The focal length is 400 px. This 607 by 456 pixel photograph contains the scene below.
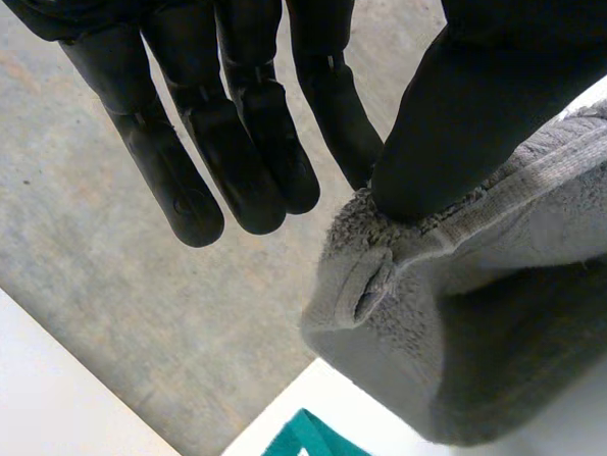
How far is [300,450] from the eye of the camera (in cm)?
37.1

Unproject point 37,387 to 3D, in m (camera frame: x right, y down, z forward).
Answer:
(-0.303, 0.181, 0.448)

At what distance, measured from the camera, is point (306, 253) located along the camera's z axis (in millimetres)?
601

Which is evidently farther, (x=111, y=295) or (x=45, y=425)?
(x=111, y=295)

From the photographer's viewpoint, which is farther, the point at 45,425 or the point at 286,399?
the point at 286,399

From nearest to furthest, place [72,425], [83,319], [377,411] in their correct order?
[377,411] < [72,425] < [83,319]

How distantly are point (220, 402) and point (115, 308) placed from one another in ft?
0.68

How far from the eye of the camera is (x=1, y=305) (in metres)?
0.50

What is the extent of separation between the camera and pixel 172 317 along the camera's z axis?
0.58 m

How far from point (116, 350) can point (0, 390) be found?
0.553 ft

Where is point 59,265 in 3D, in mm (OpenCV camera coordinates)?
(-342, 53, 557)

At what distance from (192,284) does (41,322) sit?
0.21 metres

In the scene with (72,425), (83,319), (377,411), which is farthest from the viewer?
(83,319)

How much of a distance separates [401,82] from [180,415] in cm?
60.1

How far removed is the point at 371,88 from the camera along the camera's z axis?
61.0cm

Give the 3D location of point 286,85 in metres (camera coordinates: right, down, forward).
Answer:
(-0.026, -0.211, 0.592)

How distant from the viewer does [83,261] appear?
560 millimetres

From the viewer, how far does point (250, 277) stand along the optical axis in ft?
1.94

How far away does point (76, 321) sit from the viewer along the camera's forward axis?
561mm

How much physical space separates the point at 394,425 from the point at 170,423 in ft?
1.25

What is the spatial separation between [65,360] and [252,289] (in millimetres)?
263

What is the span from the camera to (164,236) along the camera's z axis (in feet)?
1.88

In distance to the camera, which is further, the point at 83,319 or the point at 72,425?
the point at 83,319
